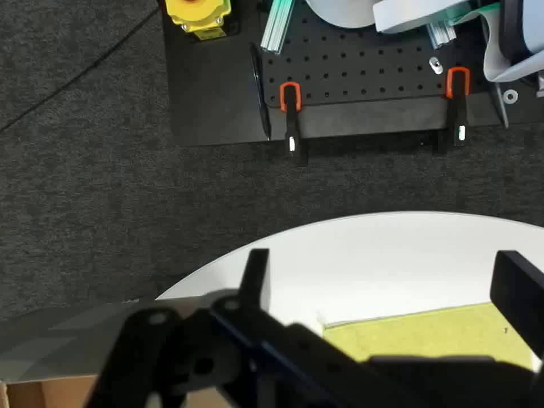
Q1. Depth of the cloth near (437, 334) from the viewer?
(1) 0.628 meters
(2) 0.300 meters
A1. (1)

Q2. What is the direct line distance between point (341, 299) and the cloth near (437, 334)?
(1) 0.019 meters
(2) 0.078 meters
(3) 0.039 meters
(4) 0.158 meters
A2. (4)

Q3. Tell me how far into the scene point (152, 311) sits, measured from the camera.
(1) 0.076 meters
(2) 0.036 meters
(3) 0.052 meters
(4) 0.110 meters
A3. (4)

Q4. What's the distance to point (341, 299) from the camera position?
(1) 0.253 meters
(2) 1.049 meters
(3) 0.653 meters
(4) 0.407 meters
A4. (3)

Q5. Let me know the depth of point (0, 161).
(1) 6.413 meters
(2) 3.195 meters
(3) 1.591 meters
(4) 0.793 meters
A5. (3)

